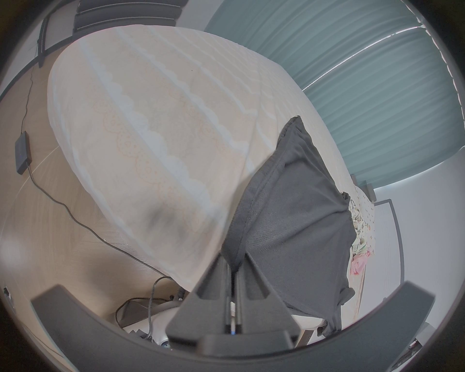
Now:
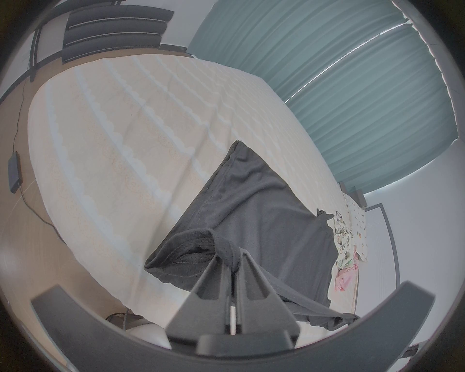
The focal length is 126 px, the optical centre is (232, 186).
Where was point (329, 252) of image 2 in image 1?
[349, 235]
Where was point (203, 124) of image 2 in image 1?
[254, 94]
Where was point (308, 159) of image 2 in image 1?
[328, 146]
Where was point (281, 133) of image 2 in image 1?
[307, 118]
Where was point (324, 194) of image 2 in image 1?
[342, 181]
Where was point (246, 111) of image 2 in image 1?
[280, 92]
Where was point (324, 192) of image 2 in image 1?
[342, 179]
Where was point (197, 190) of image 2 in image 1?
[263, 150]
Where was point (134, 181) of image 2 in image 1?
[209, 127]
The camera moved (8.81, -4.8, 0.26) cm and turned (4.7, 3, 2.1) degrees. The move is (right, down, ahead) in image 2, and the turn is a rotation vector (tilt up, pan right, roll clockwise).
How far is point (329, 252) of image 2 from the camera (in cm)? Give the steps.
Same point in image 1: (349, 235)
Lens distortion: too large to triangulate
Depth: about 37.3 cm
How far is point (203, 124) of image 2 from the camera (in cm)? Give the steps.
Same point in image 1: (254, 94)
Lens distortion: too large to triangulate
Depth: about 24.3 cm
